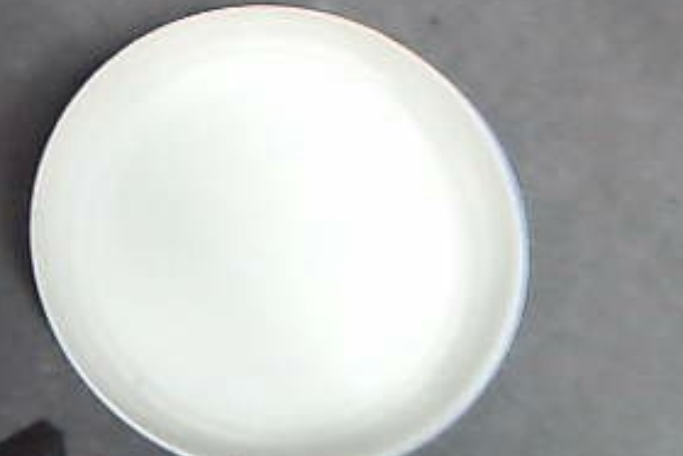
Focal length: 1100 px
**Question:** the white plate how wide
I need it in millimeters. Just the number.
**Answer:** 207

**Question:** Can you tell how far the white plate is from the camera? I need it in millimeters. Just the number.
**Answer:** 480

